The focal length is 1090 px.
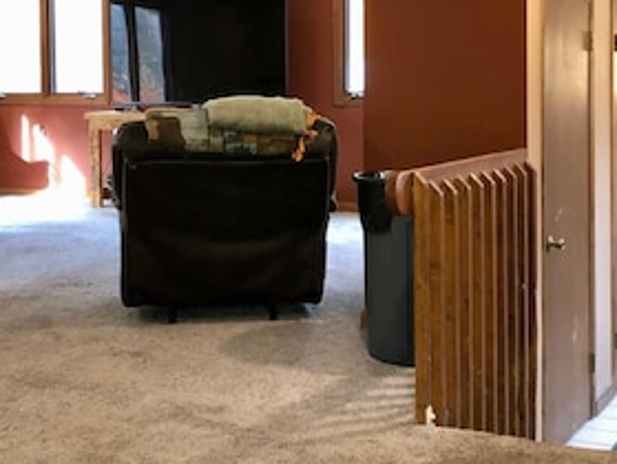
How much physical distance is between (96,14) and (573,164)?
6600mm

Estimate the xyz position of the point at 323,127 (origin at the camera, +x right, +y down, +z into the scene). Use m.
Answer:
(0.07, -0.50, 5.18)

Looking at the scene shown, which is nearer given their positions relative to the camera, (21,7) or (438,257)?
(438,257)

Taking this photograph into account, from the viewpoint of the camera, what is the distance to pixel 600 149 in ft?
17.3

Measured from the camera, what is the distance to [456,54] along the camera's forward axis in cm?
445

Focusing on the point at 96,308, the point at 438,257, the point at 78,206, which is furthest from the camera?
the point at 78,206

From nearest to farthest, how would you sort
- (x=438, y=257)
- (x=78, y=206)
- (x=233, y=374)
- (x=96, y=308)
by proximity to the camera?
(x=438, y=257), (x=233, y=374), (x=96, y=308), (x=78, y=206)

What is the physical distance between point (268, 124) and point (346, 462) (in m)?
2.06

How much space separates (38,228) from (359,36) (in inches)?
120

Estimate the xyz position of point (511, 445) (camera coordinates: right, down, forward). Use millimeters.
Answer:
(615, 640, 3396)

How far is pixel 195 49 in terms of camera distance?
9.56 m

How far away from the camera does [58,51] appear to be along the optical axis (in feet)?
34.8

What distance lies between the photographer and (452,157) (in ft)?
14.9

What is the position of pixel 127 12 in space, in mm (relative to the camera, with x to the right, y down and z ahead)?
(-1670, -2023, 9871)

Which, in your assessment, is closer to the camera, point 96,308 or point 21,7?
point 96,308

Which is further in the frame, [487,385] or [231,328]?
[231,328]

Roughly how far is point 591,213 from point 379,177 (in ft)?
4.25

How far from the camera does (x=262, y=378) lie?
419 centimetres

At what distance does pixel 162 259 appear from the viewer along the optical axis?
5.05 m

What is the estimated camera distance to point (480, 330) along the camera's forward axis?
3.72 m

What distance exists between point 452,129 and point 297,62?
496 centimetres

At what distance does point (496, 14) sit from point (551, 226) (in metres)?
0.95

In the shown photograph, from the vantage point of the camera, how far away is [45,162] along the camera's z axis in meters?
10.8
